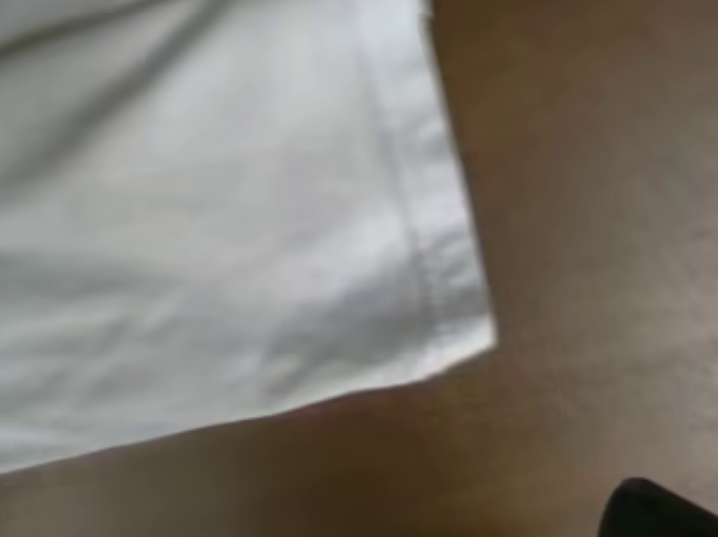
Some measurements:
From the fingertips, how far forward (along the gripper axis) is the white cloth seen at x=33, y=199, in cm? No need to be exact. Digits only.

17

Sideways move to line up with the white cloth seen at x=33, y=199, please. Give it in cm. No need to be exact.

left 9

